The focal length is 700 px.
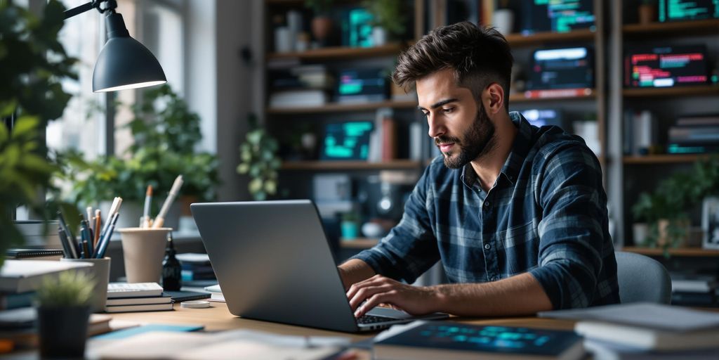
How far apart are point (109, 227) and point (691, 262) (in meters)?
3.03

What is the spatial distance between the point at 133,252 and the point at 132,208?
3.64 feet

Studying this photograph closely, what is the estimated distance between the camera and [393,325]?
1.16 m

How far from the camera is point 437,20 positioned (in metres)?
3.75

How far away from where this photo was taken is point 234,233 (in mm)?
1224

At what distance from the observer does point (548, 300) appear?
1233 mm

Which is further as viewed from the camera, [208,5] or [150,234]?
[208,5]

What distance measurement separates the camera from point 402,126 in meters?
4.03

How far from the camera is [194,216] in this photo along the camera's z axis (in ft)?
4.32

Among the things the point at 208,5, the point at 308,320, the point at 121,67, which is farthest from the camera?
the point at 208,5

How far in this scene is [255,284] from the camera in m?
1.24

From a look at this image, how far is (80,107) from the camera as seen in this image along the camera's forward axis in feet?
10.2

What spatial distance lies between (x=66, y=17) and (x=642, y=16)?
3.04 metres

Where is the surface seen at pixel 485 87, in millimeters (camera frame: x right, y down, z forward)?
(324, -237, 1804)

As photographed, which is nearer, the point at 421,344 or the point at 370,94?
the point at 421,344

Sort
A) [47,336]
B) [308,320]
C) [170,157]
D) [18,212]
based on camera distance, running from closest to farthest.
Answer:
[47,336], [308,320], [18,212], [170,157]

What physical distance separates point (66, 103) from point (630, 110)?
3.18 m

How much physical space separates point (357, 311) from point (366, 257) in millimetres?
471

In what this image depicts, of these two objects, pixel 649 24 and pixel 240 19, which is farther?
pixel 240 19

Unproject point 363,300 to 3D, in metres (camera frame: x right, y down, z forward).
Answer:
(0.01, 0.21, 1.21)

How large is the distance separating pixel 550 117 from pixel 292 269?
9.12ft

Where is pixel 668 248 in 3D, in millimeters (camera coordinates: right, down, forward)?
(1446, 320, 3285)

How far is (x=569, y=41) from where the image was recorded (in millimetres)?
3721
